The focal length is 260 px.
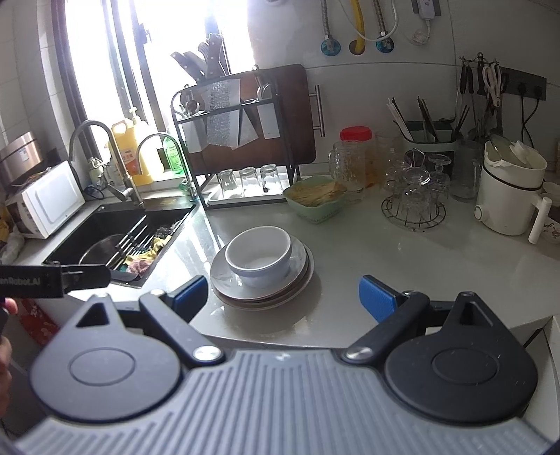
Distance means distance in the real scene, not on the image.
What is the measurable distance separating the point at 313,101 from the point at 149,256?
2.305 ft

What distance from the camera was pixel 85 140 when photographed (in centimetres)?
111.8

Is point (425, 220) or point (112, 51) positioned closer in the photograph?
point (425, 220)

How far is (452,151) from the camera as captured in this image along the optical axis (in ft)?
1.945

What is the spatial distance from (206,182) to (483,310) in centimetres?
82.1

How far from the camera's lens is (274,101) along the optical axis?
0.589m

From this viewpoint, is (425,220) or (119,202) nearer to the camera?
(425,220)

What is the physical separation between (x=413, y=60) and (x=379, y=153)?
31.8 centimetres

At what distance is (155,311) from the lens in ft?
0.234

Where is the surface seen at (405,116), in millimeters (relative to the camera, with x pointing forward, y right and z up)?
(673, 382, 303)

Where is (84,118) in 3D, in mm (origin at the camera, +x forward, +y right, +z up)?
(1033, -1097, 539)

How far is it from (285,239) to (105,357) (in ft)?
1.441

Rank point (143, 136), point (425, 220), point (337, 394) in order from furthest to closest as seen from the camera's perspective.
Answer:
point (143, 136)
point (425, 220)
point (337, 394)

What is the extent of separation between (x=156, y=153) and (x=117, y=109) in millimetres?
366

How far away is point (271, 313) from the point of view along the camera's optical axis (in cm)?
42.9

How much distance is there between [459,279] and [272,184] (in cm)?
57.9

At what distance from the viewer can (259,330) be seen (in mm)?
404

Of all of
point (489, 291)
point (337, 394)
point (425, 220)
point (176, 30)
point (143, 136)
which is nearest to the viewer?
point (337, 394)

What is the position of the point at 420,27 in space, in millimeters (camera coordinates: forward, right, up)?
(511, 406, 548)

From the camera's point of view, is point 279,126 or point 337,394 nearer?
point 337,394

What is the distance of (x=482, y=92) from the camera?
48.7cm

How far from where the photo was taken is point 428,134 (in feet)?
2.024

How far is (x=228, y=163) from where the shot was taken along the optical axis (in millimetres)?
785
